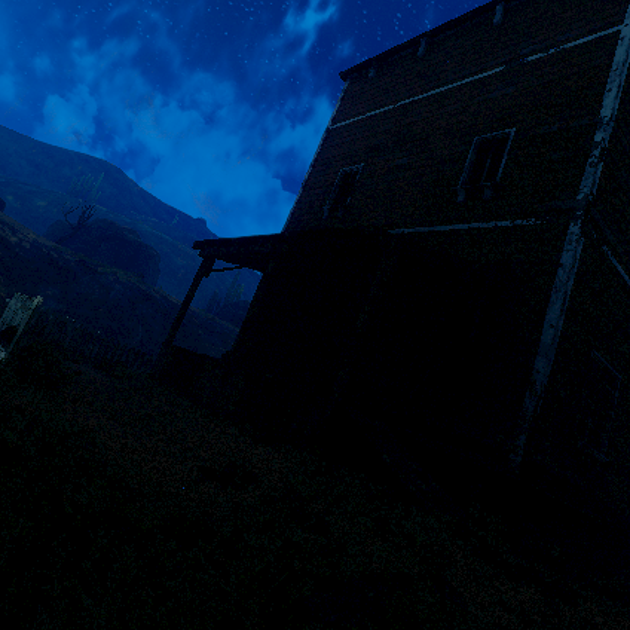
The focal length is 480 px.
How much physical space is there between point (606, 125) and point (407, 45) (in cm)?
701

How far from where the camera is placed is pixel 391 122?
1241 cm

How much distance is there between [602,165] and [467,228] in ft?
7.52

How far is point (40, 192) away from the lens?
62790 mm

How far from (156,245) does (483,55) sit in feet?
189

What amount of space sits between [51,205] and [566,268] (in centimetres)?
6768

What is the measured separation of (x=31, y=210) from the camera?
194ft

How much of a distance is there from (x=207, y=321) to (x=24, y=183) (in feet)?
167

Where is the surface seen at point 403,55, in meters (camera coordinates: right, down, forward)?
(2.47, -7.44, 13.39)

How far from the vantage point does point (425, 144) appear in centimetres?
1110

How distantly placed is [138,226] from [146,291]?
37794 millimetres

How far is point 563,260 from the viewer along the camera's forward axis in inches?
303

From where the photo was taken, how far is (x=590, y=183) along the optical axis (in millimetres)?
7919

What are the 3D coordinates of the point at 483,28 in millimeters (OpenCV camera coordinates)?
(4018, -6934, 11437)

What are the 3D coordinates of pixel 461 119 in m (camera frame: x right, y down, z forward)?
(3.20, -4.37, 10.62)

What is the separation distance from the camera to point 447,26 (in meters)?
12.1

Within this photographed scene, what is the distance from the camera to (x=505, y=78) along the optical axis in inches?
402

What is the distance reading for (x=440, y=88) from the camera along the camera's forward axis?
38.0 feet
